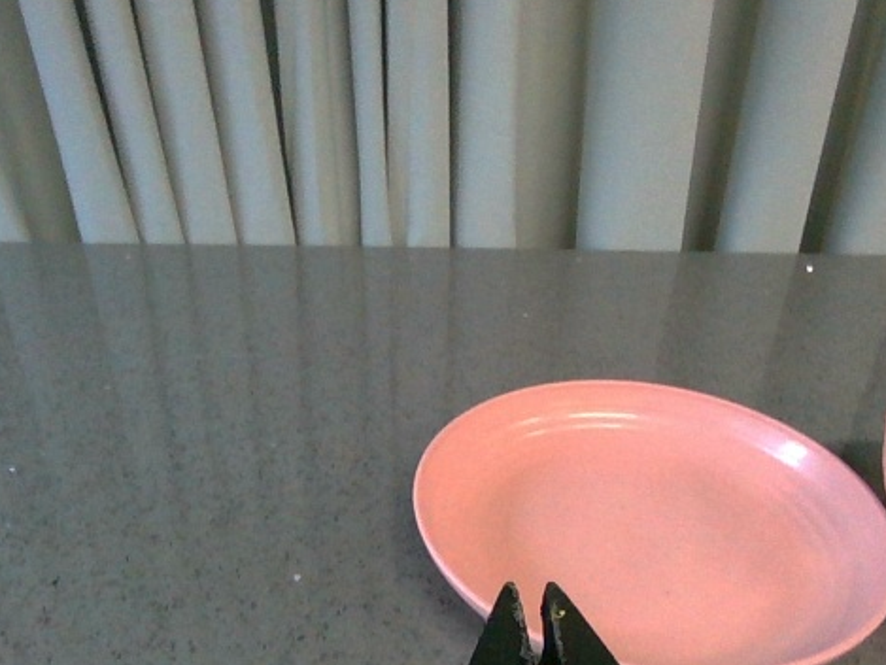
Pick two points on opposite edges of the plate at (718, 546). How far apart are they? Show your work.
Physical span ≈ 19.1 cm
Edges: (439, 432), (875, 628)
Apparent span = sqrt((875 - 439)^2 + (628 - 432)^2) = 478 px
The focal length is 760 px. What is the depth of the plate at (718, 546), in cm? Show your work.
Distance = focal length * physical span / apparent span = 760 * 19.1 / 478 = 30.4 cm
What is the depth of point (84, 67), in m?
0.604
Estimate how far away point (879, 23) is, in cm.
60.4
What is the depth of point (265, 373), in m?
0.473
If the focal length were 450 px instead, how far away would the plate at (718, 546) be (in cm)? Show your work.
Distance = focal length * physical span / apparent span = 450 * 19.1 / 478 = 18.0 cm
